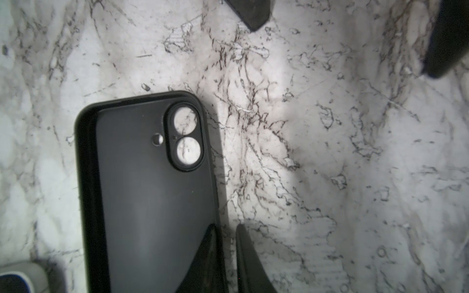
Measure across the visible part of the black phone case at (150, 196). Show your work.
Real size ≈ 7.8 cm
Opposite edges: (80, 204), (216, 190)
Apparent size = √((216 − 80)² + (204 − 190)²) = 137 px
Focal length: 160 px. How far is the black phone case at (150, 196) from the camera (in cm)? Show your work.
Distance from the camera = focal length × real size / apparent size = 160 × 7.8 / 137 = 9.1 cm
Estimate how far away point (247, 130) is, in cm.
10.5
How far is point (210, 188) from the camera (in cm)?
10.0
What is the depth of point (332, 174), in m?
0.10
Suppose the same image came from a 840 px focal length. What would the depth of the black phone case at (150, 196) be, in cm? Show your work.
Distance from the camera = focal length × real size / apparent size = 840 × 7.8 / 137 = 47.8 cm
